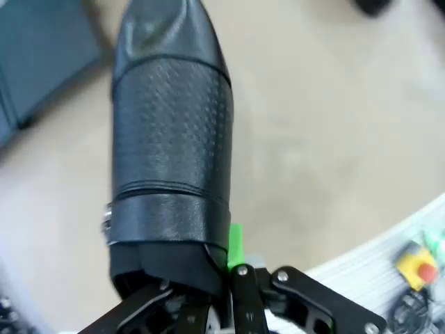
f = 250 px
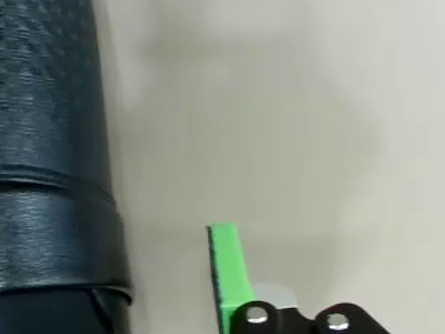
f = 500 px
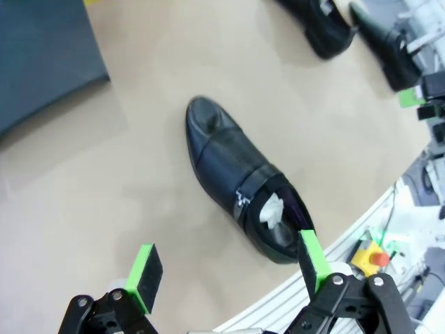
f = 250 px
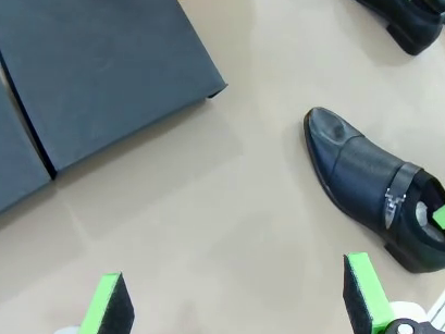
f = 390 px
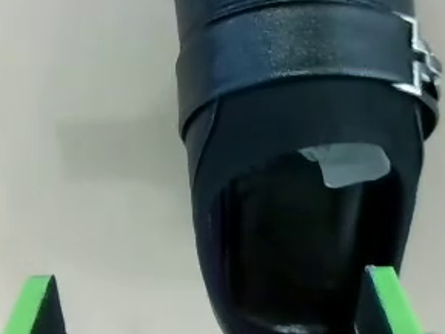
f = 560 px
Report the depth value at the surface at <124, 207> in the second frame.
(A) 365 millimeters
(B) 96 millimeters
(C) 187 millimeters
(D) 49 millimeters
(C)
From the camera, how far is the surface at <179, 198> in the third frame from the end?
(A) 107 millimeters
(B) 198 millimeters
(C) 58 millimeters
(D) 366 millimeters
(D)
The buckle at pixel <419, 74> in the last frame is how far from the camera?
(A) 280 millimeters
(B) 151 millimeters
(B)
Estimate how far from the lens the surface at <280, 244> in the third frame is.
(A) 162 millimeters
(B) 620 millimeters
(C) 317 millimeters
(C)
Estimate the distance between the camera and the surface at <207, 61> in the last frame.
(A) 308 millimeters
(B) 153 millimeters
(B)
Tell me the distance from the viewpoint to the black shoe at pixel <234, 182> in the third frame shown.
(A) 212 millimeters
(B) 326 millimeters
(B)
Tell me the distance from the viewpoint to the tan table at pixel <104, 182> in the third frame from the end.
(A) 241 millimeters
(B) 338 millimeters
(B)
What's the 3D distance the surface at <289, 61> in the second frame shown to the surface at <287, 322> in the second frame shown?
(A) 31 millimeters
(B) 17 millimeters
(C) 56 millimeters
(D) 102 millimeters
(D)
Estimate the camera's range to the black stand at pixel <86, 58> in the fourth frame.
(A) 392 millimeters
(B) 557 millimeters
(A)
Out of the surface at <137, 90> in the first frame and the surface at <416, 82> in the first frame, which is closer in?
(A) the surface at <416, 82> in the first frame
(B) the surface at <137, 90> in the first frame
(B)
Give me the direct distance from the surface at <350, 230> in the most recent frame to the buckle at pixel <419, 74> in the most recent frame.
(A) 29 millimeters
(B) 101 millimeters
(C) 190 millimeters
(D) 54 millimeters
(D)
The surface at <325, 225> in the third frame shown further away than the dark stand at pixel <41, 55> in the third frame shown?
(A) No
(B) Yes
(B)
